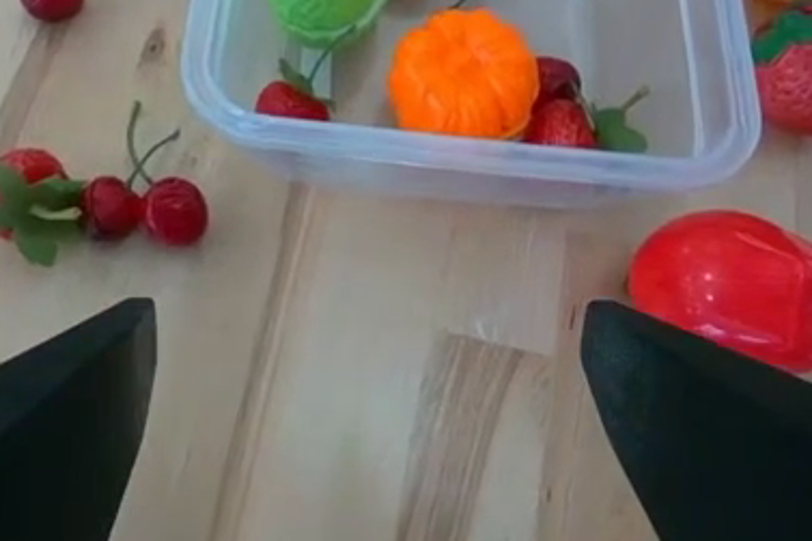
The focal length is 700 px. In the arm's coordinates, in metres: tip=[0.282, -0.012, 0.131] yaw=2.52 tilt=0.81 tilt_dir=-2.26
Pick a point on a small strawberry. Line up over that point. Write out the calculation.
Small strawberry: pixel (20, 188)
Going straight down, the gripper lands at: (312, 442)
Error right in the image ≈ -0.096 m
Error up in the image ≈ 0.070 m
Image right, in the arm's axes = (cos(yaw), sin(yaw)) = (cos(2.52), sin(2.52)) = (-0.813, 0.582)
Image up, in the arm's axes = (-sin(yaw), cos(yaw)) = (-0.582, -0.813)
Move = error right × image right + error up × image up = -0.096 × (-0.813, 0.582) + 0.070 × (-0.582, -0.813) = (0.037, -0.113) m
Target = tip + move = (0.282, -0.012) + (0.037, -0.113) = (0.319, -0.125) m
Distance to move = √(0.037² + (-0.113)²) = 0.119 m
Lined up before the move (within 0.02 m)? 0.119 ≥ 0.02, so no
